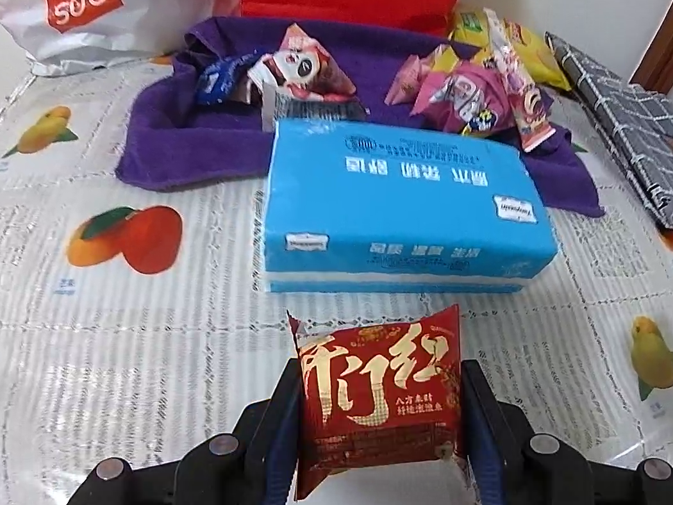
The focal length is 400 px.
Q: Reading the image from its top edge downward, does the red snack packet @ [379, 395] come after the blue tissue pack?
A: Yes
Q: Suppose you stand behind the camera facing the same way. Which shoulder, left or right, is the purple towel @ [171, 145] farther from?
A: Right
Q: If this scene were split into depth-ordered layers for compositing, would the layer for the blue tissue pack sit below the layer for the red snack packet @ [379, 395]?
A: Yes
